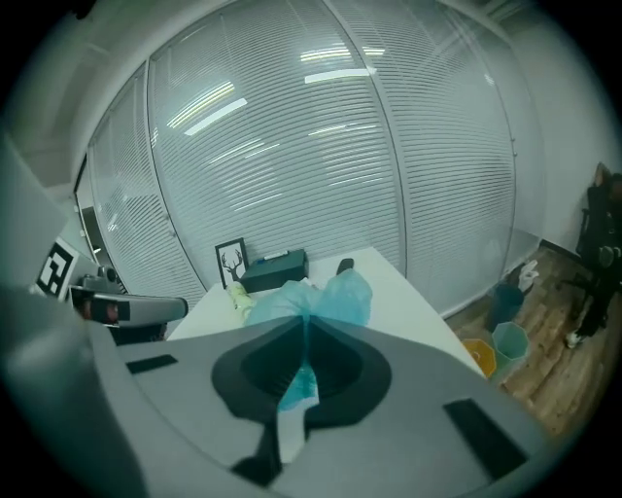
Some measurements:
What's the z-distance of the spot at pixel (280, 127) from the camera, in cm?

46.8

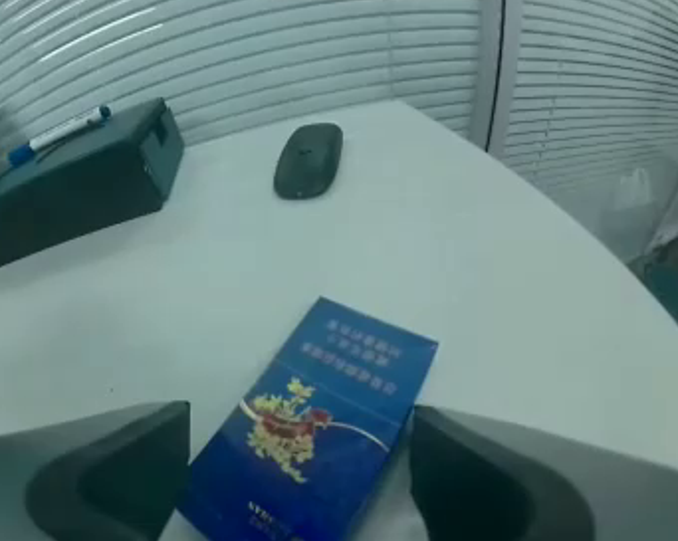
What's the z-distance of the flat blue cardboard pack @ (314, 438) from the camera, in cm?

9.3

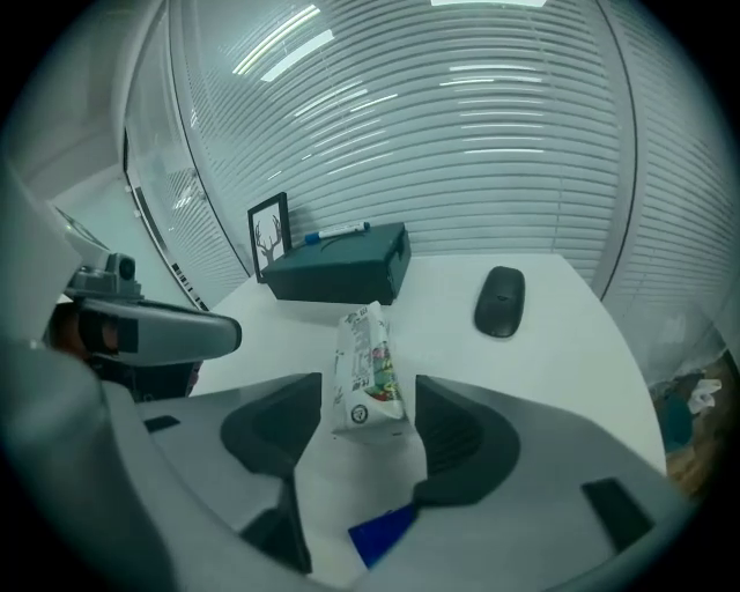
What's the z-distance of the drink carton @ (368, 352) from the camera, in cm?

11.0

